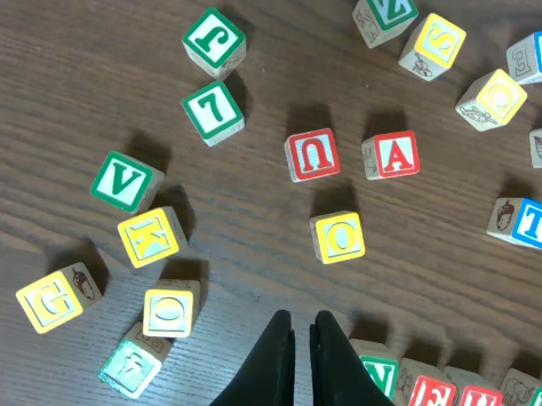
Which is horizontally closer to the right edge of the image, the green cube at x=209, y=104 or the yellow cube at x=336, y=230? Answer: The yellow cube
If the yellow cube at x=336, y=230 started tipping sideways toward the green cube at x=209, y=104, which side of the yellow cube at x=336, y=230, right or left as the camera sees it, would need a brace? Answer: Left
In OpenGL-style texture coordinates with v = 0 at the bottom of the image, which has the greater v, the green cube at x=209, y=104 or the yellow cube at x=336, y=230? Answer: The green cube
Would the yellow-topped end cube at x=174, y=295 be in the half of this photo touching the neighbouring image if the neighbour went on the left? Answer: Yes
